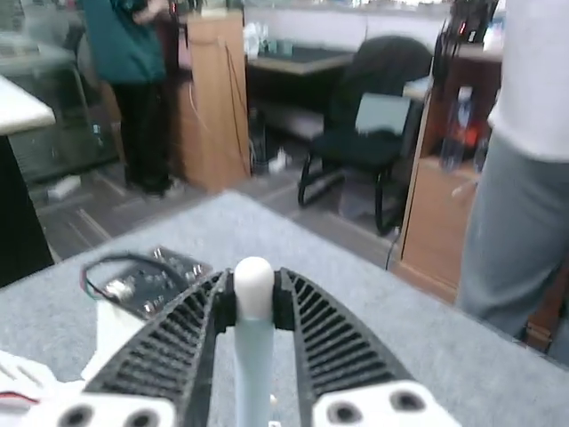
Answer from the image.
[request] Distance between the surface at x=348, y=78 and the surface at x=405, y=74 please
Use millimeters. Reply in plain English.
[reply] In the real scene, the surface at x=348, y=78 and the surface at x=405, y=74 are separated by 257 mm, point to point.
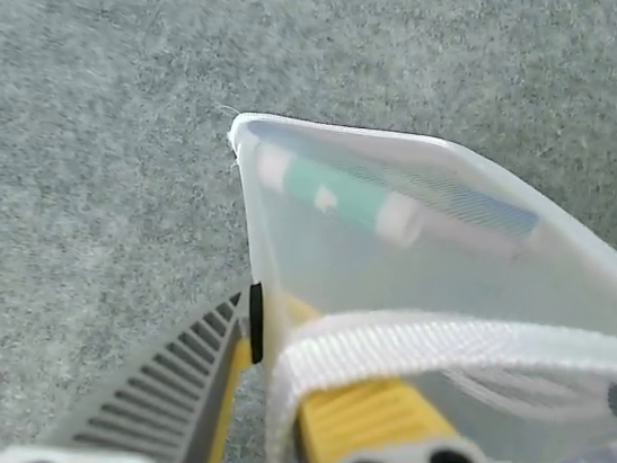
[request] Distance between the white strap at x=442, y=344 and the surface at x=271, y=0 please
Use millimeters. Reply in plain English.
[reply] In the real scene, the white strap at x=442, y=344 and the surface at x=271, y=0 are separated by 227 mm, point to point.
